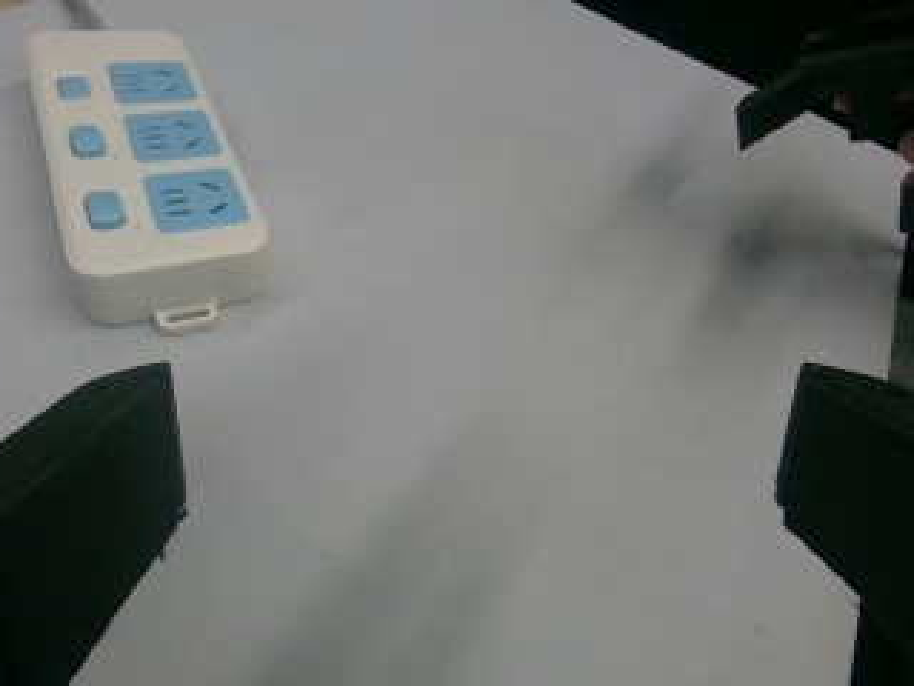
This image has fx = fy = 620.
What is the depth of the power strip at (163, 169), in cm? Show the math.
Real size ≈ 7.1 cm
Endpoints: (51, 192), (236, 155)
Size in pixels = √((236 − 51)² + (192 − 155)²) = 189 px
Distance from the camera = focal length × real size ÷ size in pixels = 620 × 7.1 ÷ 189 = 23.3 cm
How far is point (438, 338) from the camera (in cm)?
26.1
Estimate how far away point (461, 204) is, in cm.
32.1
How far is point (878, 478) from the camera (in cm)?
7.1
